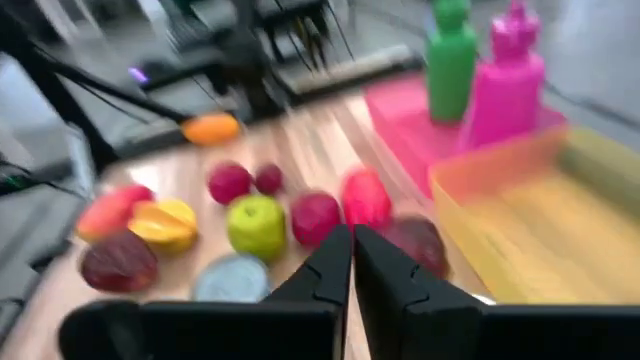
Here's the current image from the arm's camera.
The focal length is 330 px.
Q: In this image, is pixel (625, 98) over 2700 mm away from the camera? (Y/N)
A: N
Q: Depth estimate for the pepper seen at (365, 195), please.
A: around 378 mm
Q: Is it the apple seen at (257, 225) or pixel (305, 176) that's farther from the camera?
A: pixel (305, 176)
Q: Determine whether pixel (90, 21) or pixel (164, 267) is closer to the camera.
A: pixel (164, 267)
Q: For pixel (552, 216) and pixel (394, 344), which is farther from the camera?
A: pixel (552, 216)
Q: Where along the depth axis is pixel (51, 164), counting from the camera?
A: around 727 mm
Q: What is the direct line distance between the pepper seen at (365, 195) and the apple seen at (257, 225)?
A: around 129 mm
